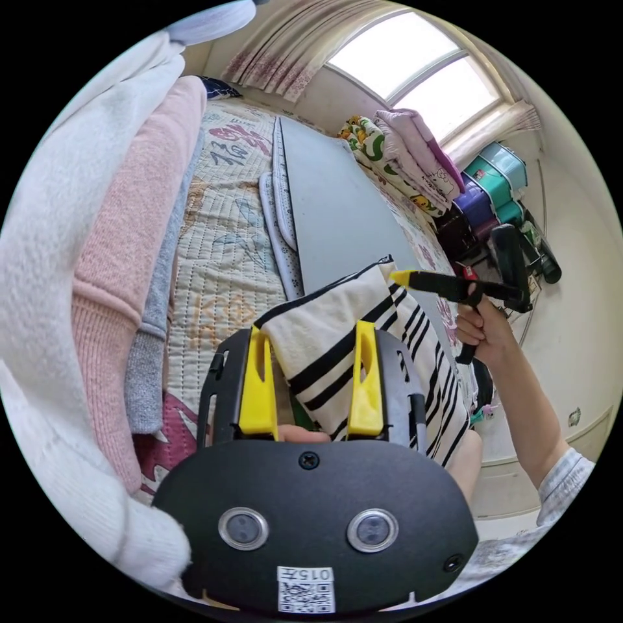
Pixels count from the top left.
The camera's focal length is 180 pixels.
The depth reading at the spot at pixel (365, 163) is 108.7 cm.
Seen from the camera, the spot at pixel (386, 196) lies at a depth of 97.8 cm.
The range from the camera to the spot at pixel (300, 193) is 37.9 cm.
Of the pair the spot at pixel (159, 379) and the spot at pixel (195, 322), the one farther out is the spot at pixel (195, 322).
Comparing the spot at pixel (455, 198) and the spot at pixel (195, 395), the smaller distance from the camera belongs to the spot at pixel (195, 395).
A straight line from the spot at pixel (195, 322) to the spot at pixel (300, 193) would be 37.2 cm long.
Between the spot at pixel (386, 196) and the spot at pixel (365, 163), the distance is 42.9 cm.
